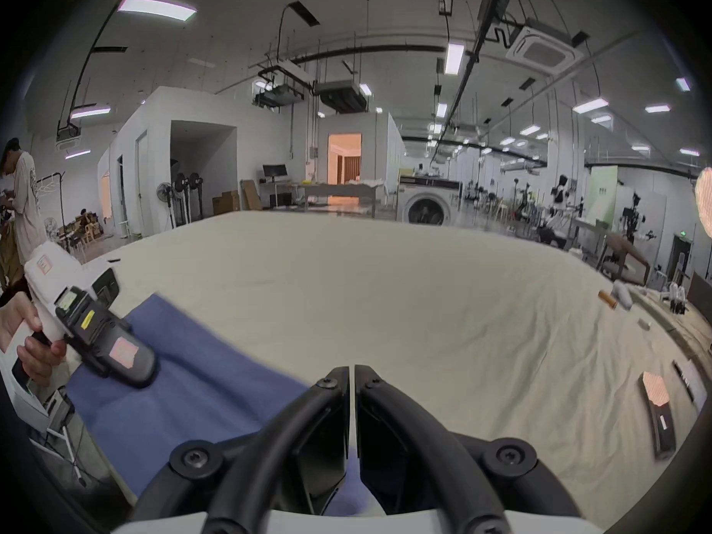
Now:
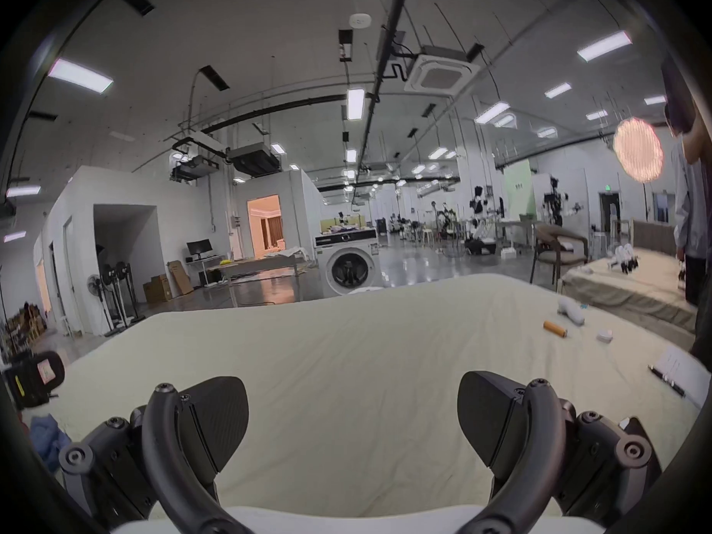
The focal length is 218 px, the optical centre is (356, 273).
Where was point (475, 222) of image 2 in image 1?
[552, 211]
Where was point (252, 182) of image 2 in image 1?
[336, 117]
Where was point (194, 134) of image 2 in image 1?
[282, 63]
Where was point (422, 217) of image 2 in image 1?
[500, 191]
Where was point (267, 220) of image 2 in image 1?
[344, 158]
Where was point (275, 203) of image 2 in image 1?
[357, 142]
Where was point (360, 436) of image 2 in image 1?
[453, 303]
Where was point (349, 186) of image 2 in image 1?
[433, 141]
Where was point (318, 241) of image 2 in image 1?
[402, 179]
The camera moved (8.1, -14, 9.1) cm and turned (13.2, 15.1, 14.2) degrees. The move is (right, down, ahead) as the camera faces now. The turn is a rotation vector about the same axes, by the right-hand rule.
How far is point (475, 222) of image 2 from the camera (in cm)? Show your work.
Same point in image 1: (552, 211)
Lens distortion: too large to triangulate
Depth ≈ 442.7 cm
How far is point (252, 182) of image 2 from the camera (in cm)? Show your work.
Same point in image 1: (336, 117)
Lens distortion: too large to triangulate
Depth ≈ 624.0 cm
